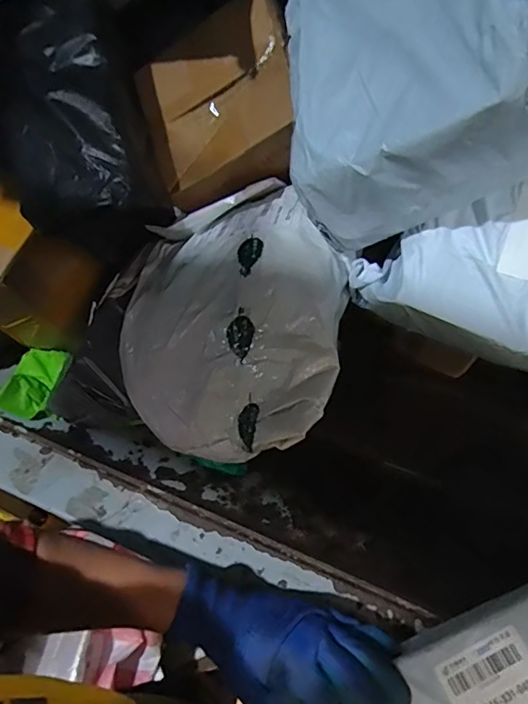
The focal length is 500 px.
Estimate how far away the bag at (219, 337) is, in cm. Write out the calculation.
Edges: (248, 187), (248, 461)
Actual size ~ 28.3 cm
Size in pixels = 461 - 187 = 274 px
Depth = focal length * actual size / size in pixels = 500 * 28.3 / 274 = 51.6 cm
